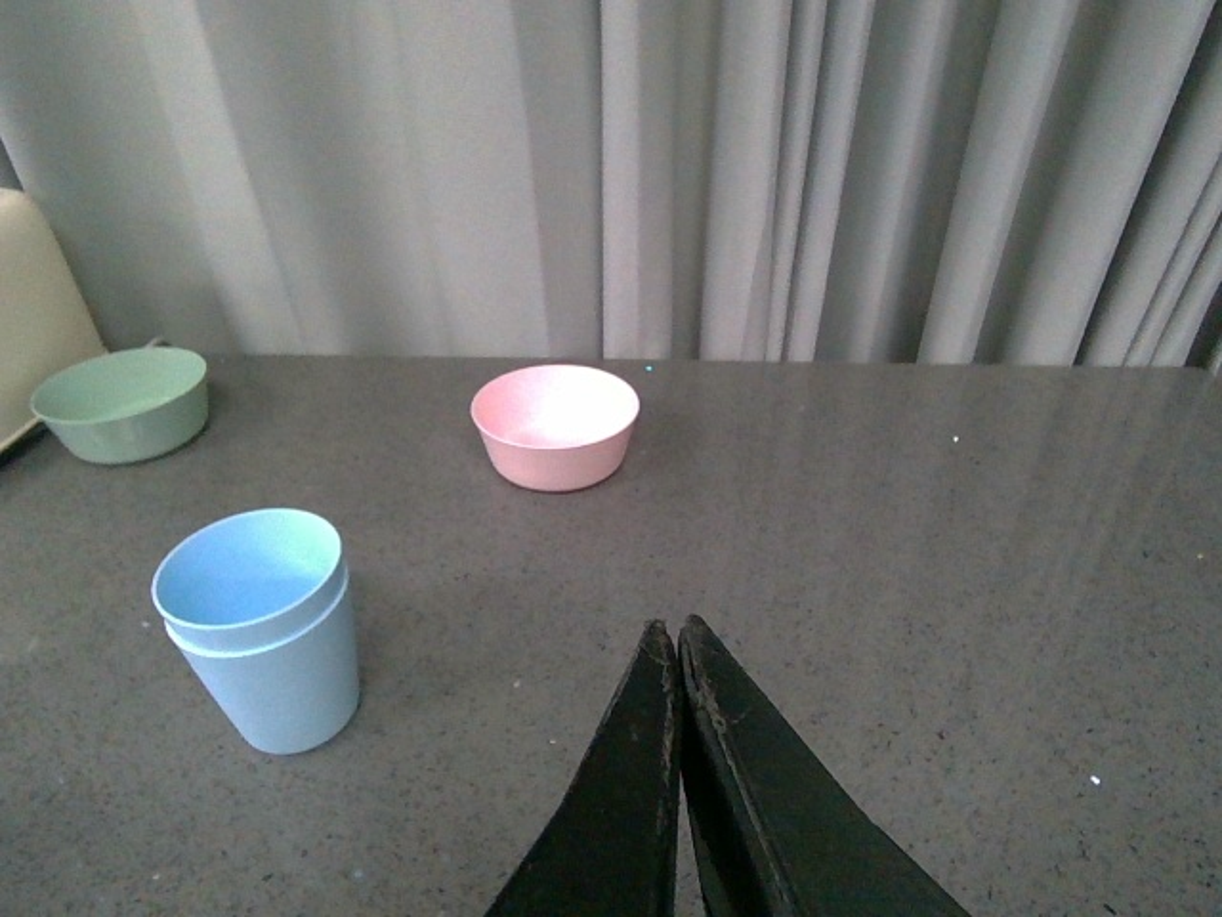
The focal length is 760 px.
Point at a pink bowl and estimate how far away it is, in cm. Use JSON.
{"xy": [554, 425], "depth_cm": 60.9}
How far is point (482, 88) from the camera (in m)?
0.595
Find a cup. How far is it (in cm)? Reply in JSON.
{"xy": [252, 602], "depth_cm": 36.8}
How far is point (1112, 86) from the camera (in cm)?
57.7
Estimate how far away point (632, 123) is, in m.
0.593
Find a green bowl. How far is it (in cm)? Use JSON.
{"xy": [125, 419], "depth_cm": 56.0}
